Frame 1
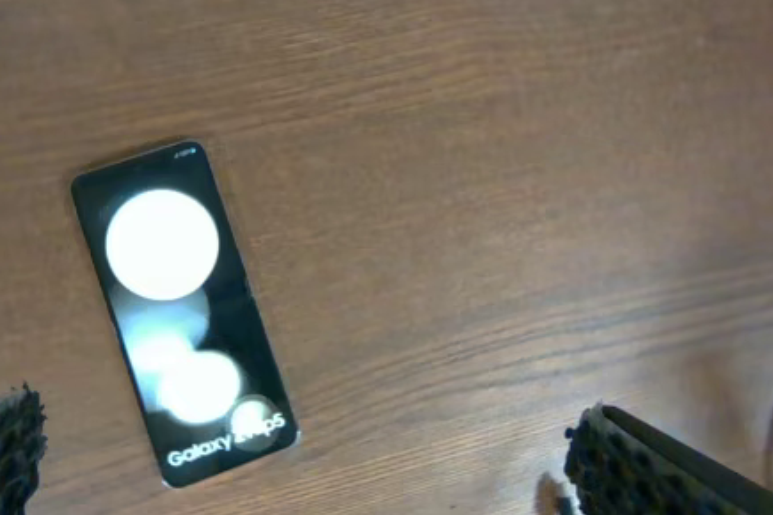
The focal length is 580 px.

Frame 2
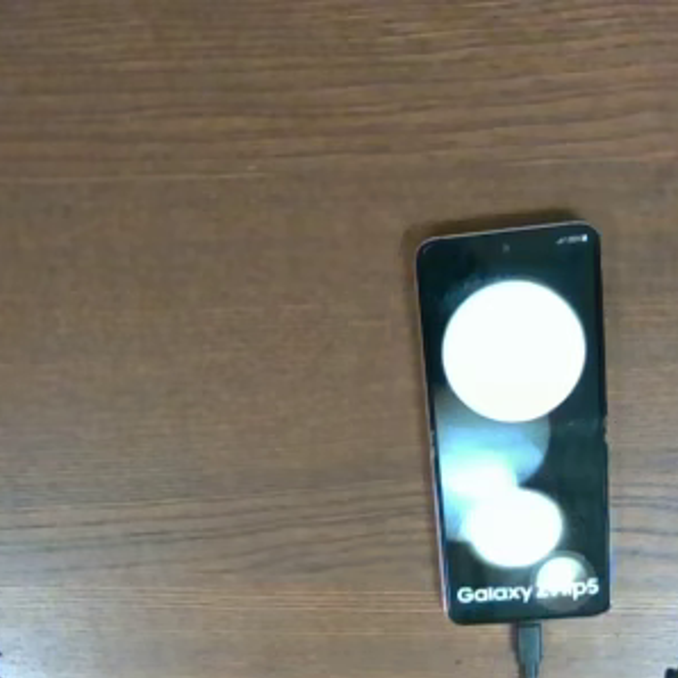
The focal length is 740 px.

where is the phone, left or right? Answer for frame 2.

right

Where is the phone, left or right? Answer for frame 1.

left

